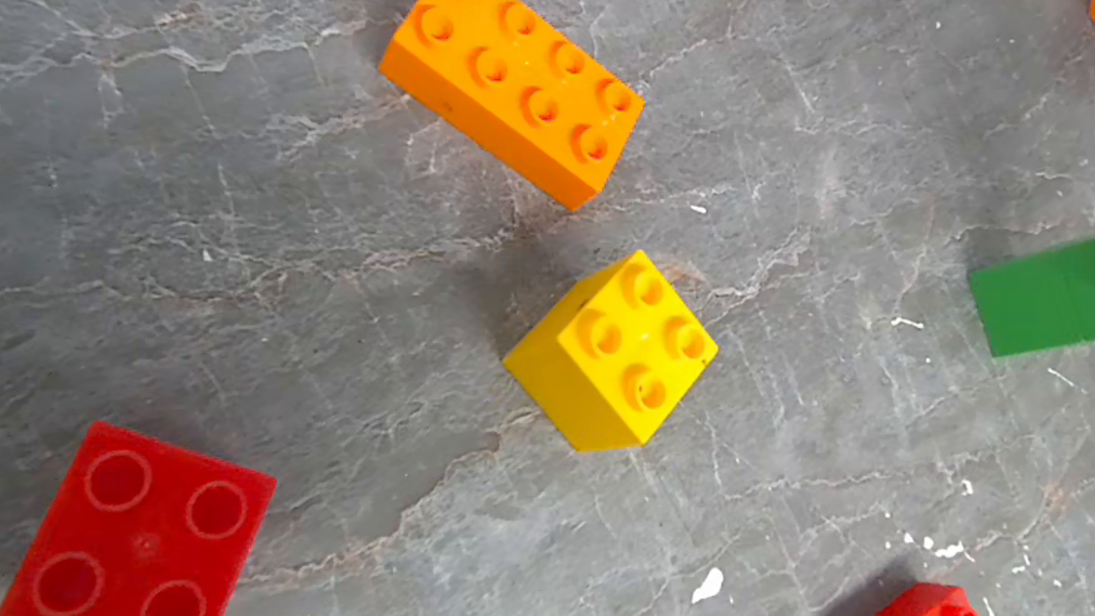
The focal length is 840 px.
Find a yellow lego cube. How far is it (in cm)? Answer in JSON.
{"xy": [618, 348], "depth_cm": 19.4}
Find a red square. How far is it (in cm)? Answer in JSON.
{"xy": [134, 562], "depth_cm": 14.0}
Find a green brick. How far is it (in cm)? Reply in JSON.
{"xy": [1069, 296], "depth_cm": 28.5}
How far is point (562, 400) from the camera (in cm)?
20.8
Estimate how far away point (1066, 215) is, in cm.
36.1
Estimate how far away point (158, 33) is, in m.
0.195
